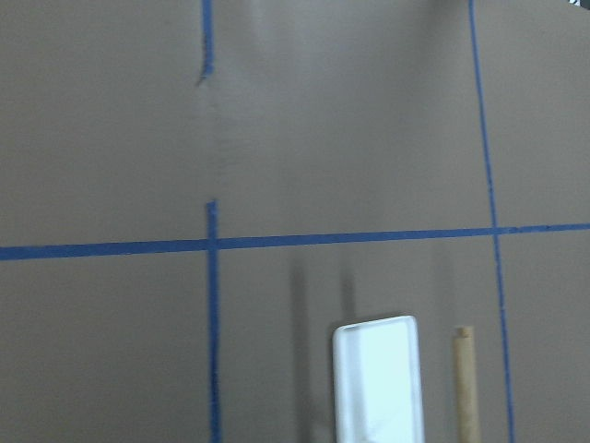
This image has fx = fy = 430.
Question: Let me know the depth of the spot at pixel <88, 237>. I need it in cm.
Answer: 34

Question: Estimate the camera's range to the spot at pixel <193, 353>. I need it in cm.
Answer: 37

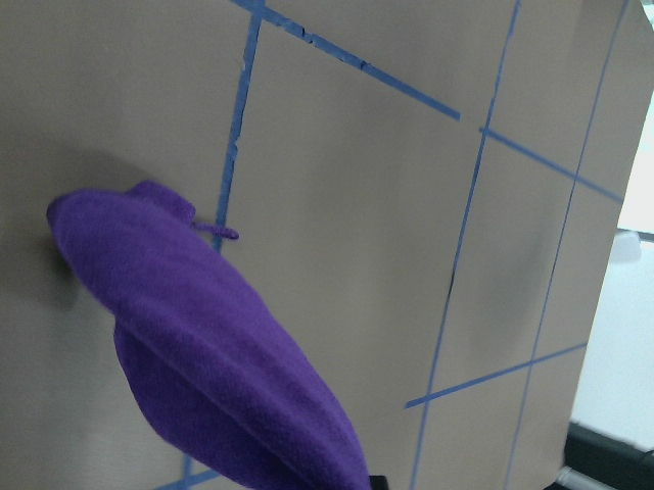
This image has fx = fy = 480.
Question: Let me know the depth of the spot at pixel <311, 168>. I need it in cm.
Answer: 45

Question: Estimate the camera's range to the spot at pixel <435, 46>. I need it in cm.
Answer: 54

